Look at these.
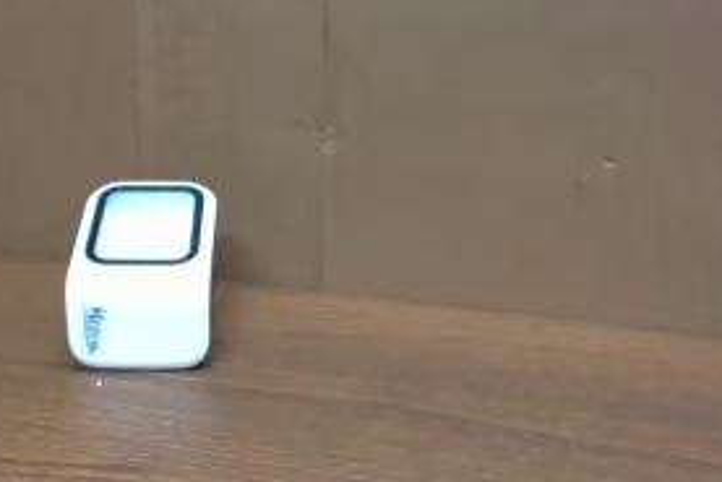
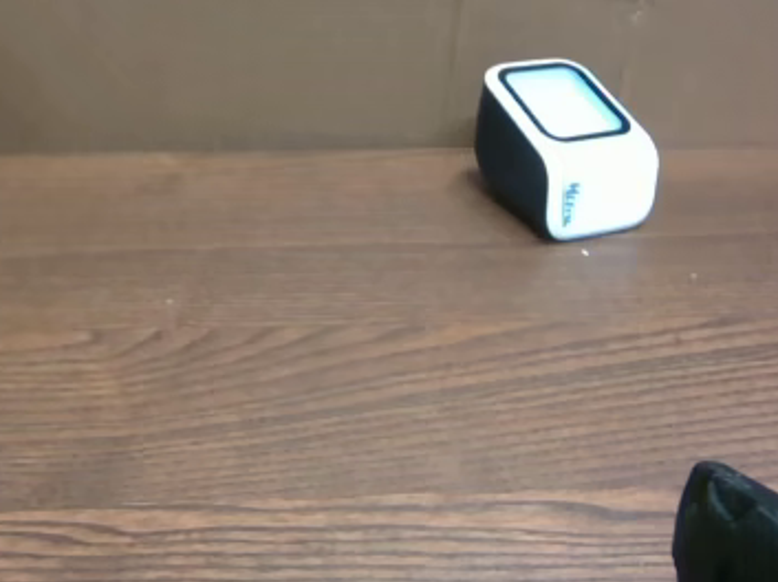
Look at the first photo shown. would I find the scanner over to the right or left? left
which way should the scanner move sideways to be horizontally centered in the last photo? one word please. left
